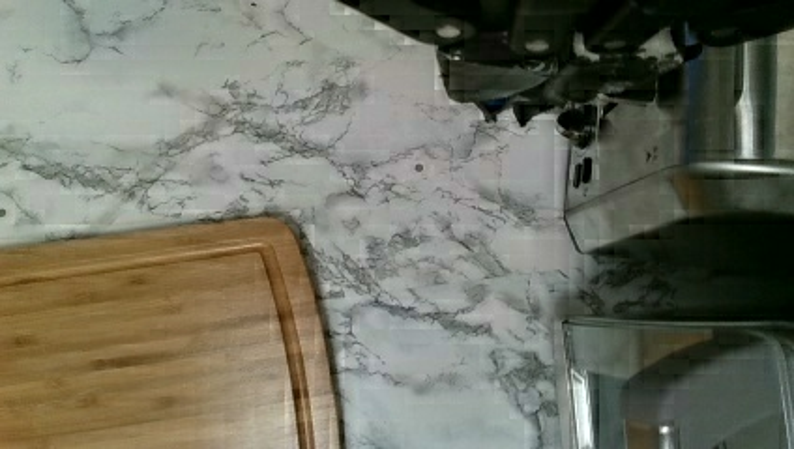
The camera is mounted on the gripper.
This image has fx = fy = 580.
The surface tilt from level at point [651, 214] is 85°.
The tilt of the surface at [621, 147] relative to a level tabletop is 90°.
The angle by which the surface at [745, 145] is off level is 30°.
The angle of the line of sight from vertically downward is 8°.
